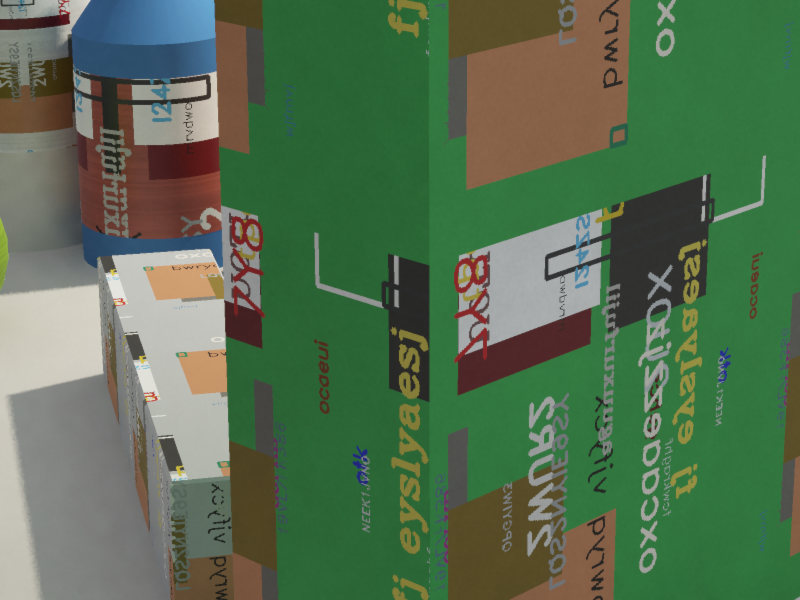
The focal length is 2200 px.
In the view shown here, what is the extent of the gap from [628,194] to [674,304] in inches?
1.21

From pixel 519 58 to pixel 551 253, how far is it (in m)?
0.040

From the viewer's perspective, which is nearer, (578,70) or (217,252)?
(578,70)

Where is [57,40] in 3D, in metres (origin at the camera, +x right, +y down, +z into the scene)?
(-0.131, -0.099, 0.839)

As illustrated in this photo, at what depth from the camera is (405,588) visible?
16.09 inches

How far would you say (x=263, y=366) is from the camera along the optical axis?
1.386ft

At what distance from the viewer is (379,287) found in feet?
1.293

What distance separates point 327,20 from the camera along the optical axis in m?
0.387

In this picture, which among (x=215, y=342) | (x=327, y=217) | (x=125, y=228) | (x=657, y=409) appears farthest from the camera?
(x=125, y=228)

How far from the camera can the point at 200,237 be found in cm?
82.9

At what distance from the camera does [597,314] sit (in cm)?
42.3

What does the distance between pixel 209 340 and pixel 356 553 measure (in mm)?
232

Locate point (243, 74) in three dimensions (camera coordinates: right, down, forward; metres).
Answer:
(-0.029, -0.042, 0.406)

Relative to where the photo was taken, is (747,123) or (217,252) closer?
(747,123)

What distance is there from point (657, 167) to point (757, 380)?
6.6 cm

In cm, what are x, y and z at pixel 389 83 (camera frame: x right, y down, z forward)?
(-0.2, -3.7, 38.0)

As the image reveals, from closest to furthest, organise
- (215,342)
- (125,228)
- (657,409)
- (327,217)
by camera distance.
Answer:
(327,217) < (657,409) < (215,342) < (125,228)

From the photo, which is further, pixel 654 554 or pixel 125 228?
pixel 125 228

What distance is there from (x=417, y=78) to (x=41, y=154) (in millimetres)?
494

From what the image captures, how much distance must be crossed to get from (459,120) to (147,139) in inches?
17.44

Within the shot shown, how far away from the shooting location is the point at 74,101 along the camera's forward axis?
2.791ft

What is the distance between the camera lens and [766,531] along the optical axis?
48.6 centimetres

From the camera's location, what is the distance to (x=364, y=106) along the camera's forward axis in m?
0.386
